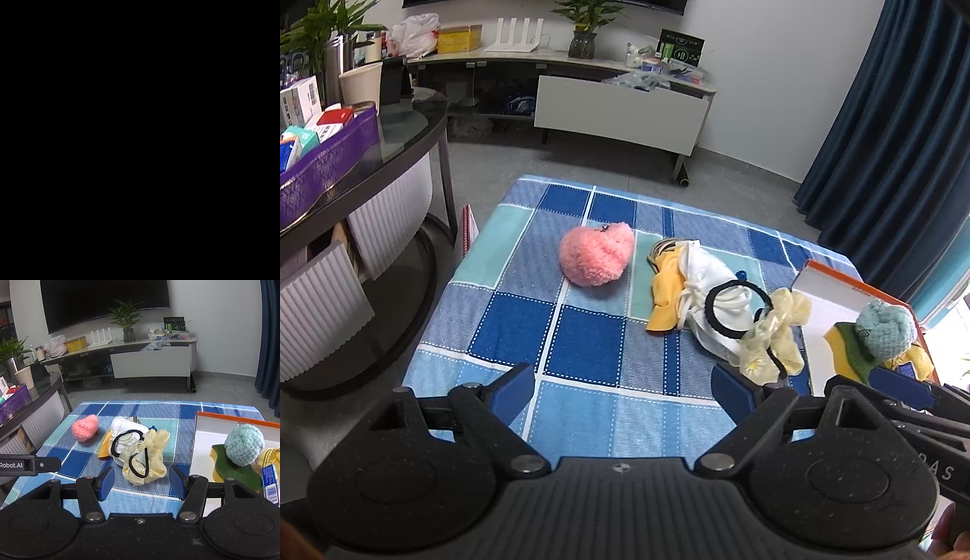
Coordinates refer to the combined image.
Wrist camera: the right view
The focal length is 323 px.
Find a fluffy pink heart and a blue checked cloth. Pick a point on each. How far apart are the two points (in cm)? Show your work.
Fluffy pink heart: at (596, 254), depth ≈ 26.6 cm
Blue checked cloth: at (582, 345), depth ≈ 26.1 cm
Offset across the image ≈ 7.6 cm
Depth offset = 26.6 - 26.1 = 0.5 cm
Distance = √(offset across the image² + depth offset²) = √(7.6² + 0.5²) = 7.6 cm
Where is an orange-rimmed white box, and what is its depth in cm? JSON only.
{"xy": [840, 280], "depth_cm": 34.8}
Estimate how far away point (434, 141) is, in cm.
39.5
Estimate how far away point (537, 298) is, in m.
0.283
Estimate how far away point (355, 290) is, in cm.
32.4
